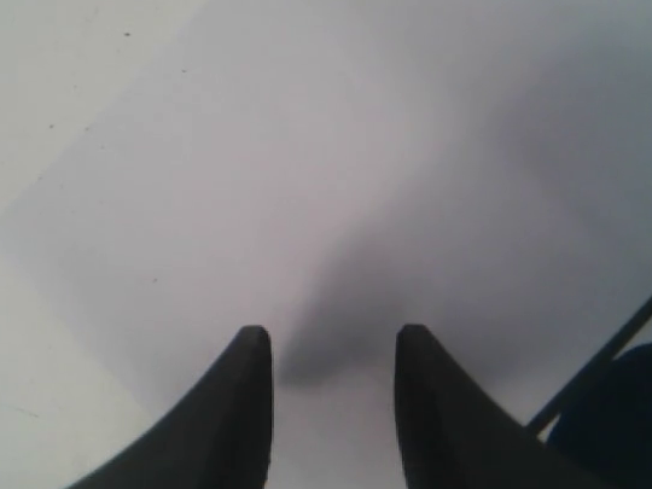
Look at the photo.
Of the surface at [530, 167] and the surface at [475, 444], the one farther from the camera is the surface at [530, 167].
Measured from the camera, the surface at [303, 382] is 0.130 m away.
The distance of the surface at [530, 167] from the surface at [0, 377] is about 0.127 m.
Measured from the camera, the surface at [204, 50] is 0.139 m away.
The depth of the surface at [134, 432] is 0.134 m.
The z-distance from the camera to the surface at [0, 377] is 0.137 m.
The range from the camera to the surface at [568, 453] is 0.128 m.
